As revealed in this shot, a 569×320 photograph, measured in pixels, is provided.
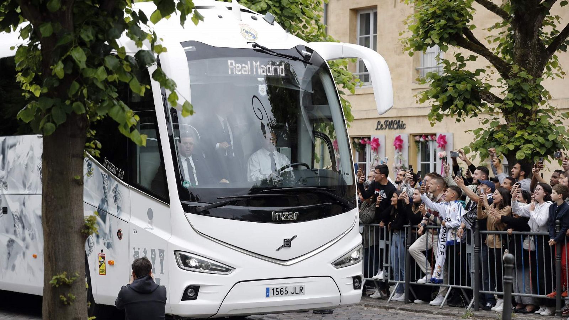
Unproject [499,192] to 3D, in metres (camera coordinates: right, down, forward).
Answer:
(2.96, 0.45, 11.56)

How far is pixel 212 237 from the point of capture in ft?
28.0

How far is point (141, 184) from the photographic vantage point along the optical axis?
898cm

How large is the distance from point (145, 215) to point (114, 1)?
3.25 m

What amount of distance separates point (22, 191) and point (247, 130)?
3467 mm

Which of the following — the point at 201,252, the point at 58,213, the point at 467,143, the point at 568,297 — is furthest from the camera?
the point at 467,143

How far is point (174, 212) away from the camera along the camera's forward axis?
8.53 m

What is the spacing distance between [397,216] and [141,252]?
5.22m

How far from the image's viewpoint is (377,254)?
44.6 ft

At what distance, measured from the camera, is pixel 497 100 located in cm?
1379

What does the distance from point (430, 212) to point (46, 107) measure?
7.85 meters

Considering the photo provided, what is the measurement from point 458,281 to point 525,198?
1.66 m

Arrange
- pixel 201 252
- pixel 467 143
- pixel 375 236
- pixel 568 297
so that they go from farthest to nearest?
pixel 467 143, pixel 375 236, pixel 568 297, pixel 201 252

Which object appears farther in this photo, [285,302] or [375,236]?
[375,236]

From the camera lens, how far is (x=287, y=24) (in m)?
16.0

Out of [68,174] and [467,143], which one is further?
[467,143]

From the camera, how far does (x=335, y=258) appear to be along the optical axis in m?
9.16

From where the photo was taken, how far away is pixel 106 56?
603 centimetres

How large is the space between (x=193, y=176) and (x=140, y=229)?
85cm

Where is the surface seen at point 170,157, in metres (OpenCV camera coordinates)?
(-1.17, -0.02, 8.62)

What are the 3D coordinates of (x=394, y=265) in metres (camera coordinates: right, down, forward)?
(1.71, 1.65, 13.09)

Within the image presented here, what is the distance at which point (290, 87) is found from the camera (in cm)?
938

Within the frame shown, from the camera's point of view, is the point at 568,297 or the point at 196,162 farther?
the point at 568,297
